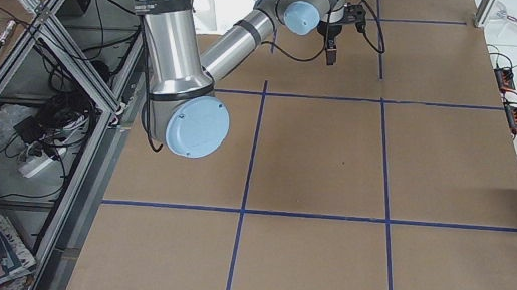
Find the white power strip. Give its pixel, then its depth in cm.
(32, 167), 187.0 cm
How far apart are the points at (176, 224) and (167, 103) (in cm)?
49.7
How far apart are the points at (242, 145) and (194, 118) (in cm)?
50.2
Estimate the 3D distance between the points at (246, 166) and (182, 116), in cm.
49.5
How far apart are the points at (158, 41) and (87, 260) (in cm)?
67.6
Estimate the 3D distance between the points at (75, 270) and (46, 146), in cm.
129.1
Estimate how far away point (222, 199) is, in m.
1.039
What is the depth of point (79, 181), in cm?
187.5
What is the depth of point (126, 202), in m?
1.039
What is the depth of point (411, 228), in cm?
99.6
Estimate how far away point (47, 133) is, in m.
1.955
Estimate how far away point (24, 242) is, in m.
1.662
